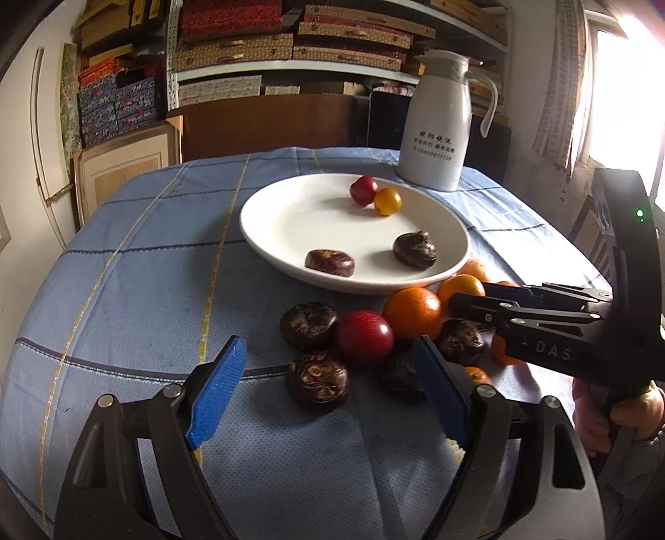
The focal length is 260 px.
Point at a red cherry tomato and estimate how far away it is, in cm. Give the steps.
Pixel: (363, 190)
Edges: (353, 200), (375, 181)
Size in pixels = √((375 - 353)² + (200 - 181)²) = 29 px
True size ≈ 4.0 cm
Depth = focal length · true size / size in pixels = 260 · 4.0 / 29 = 35.9 cm
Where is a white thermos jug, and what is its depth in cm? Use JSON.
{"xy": [435, 139], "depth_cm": 40.4}
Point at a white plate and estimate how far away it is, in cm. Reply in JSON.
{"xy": [294, 216], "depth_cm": 31.4}
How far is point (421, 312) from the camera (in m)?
0.163
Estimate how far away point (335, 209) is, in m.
0.336
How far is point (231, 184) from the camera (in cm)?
41.2
